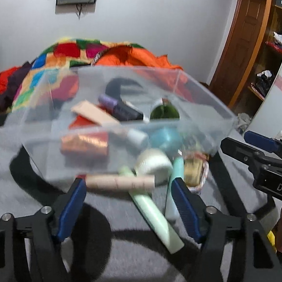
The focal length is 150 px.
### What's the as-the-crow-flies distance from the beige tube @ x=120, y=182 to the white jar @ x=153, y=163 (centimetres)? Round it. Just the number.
4

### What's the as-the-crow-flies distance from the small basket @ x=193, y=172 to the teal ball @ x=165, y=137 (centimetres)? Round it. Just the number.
6

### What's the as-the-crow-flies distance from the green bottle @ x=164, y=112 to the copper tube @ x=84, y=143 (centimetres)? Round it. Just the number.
12

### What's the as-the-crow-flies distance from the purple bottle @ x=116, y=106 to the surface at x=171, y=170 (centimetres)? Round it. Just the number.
14

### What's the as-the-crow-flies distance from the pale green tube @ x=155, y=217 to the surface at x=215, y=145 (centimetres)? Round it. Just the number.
15

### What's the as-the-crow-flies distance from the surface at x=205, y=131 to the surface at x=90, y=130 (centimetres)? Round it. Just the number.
13

